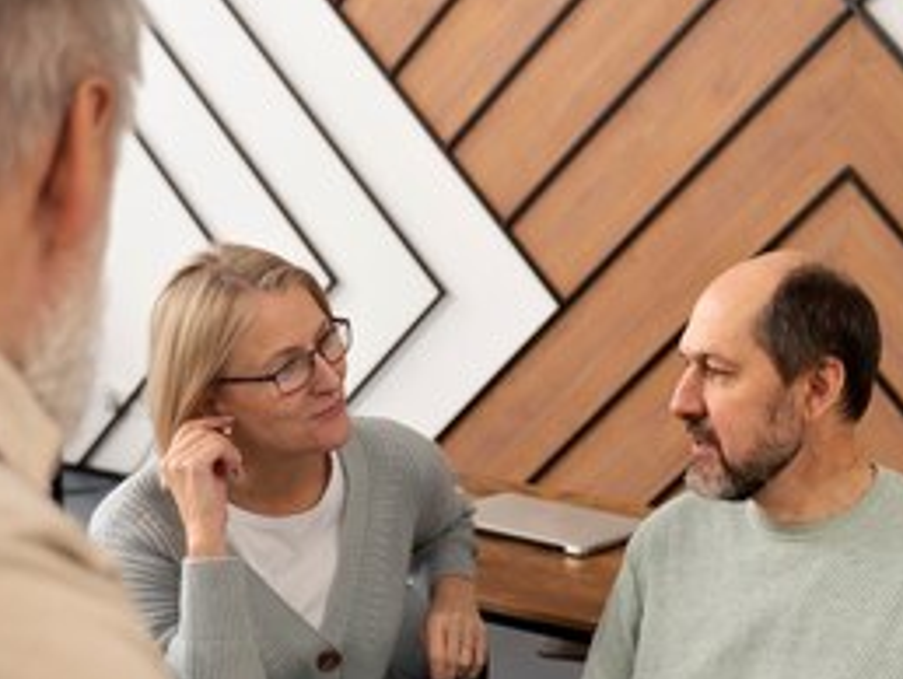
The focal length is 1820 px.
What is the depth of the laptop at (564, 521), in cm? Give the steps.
Edges: (472, 502), (630, 538)
Real size ~ 27.9 cm
Size in pixels = sqrt((630 - 472)**2 + (538 - 502)**2) = 162 px
Depth = focal length * real size / size in pixels = 1820 * 27.9 / 162 = 313.4 cm
